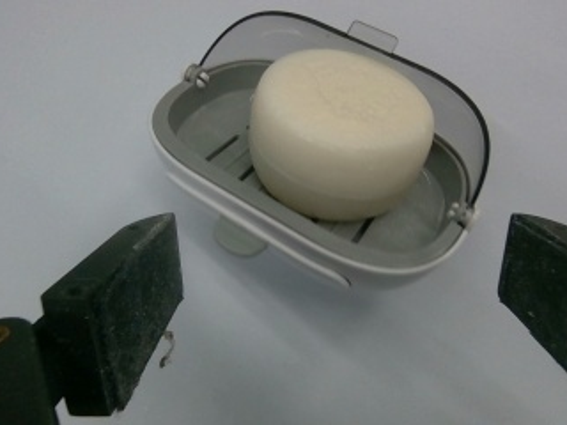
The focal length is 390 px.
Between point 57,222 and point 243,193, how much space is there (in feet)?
0.454

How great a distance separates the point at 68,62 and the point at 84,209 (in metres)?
0.104

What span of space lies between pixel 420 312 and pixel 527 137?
103mm

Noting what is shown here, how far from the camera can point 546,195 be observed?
17.1cm

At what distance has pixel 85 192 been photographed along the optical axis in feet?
0.702

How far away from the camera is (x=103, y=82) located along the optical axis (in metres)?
0.238

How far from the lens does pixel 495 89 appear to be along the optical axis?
193 millimetres

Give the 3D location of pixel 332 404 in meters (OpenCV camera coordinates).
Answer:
(0.020, 0.080, 0.159)

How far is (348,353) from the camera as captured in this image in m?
0.164

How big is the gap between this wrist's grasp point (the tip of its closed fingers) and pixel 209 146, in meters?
0.072

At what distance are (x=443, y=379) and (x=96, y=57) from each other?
0.262m

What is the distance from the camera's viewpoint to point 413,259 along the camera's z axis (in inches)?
4.50

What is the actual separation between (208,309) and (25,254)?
0.104 meters

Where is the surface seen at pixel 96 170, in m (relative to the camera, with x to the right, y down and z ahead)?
(-0.102, -0.023, 0.217)

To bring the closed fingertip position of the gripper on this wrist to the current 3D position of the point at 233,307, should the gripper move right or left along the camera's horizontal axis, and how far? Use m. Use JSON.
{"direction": "left", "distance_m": 0.039}

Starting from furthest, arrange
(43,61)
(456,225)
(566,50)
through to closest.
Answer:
1. (43,61)
2. (566,50)
3. (456,225)

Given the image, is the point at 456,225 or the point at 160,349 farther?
the point at 160,349

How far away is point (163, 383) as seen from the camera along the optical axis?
0.173 meters

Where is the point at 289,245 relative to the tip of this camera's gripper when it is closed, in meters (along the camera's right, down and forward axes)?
(-0.014, 0.004, 0.007)

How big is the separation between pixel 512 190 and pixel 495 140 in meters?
0.027

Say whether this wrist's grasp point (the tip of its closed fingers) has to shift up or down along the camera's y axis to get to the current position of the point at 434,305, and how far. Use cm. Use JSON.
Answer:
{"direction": "down", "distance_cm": 3.4}

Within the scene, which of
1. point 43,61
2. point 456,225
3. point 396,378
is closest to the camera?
point 456,225

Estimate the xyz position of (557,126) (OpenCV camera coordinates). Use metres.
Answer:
(0.136, -0.043, 0.181)

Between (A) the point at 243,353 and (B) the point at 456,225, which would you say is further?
(A) the point at 243,353

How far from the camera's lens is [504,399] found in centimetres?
14.8

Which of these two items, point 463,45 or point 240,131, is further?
point 463,45

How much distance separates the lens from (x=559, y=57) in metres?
0.193
